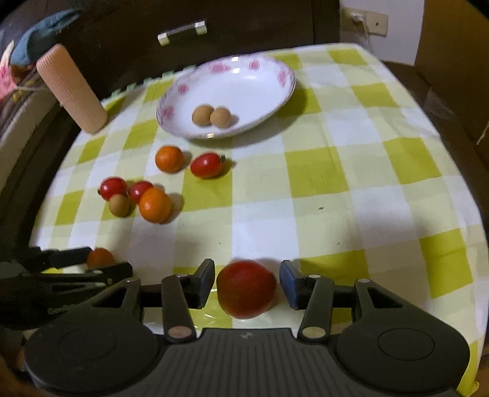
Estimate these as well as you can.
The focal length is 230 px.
Which one is less deep in the scene, the metal handle or the large red tomato? Answer: The large red tomato
Set the gripper width for the large red tomato: how wide is it? Answer: 36 mm
